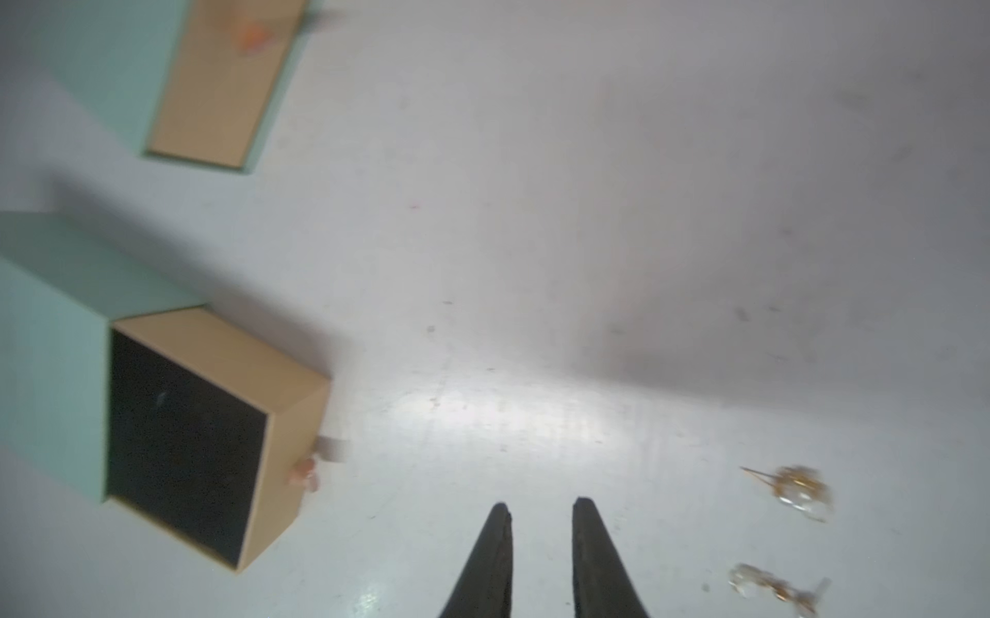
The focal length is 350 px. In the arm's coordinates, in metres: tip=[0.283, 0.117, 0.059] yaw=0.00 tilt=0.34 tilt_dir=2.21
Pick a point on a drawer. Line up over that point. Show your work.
Drawer: at (181, 427)
Going straight down, the gripper lands at: (542, 428)
Offset right in the picture: about -0.159 m
Offset up in the picture: about -0.008 m
Picture right, in the arm's axes = (cos(yaw), sin(yaw)) = (cos(0.00), sin(0.00)) = (1.000, 0.000)
Picture up, in the arm's axes = (-sin(yaw), cos(yaw)) = (0.000, 1.000)
Move = offset right * picture right + offset up * picture up = -0.159 * (1.000, 0.000) + (-0.008) * (0.000, 1.000) = (-0.159, -0.008) m
Target = tip + move = (0.283, 0.117) + (-0.159, -0.008) = (0.124, 0.109) m
Distance to move = sqrt((-0.159)^2 + (-0.008)^2) = 0.159 m
Lined up before moving (within 0.02 m)? 0.159 >= 0.02, so no
